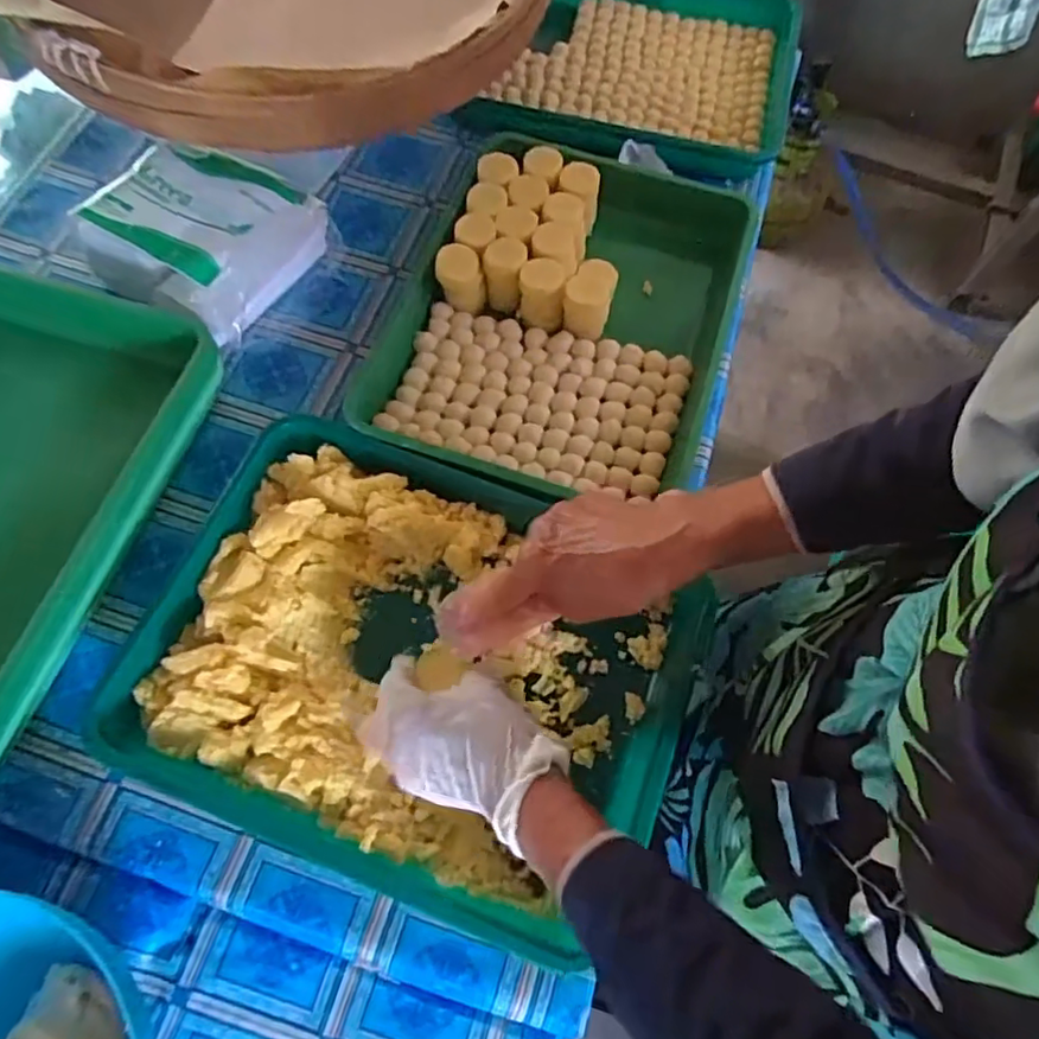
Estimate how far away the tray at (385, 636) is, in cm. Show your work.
Endpoints: (173, 576), (660, 800)
Physical span ≈ 37.2 cm
Span in pixels = √((660 - 173)² + (800 - 576)²) = 536 px
Focal length ≈ 690 px
Distance = focal length · physical span / span in pixels = 690 · 37.2 / 536 = 47.9 cm
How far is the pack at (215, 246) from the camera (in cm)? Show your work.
Endpoints: (104, 186), (294, 284)
Physical span ≈ 18.8 cm
Span in pixels = √((294 - 104)² + (284 - 186)²) = 214 px
Distance = focal length · physical span / span in pixels = 690 · 18.8 / 214 = 60.6 cm
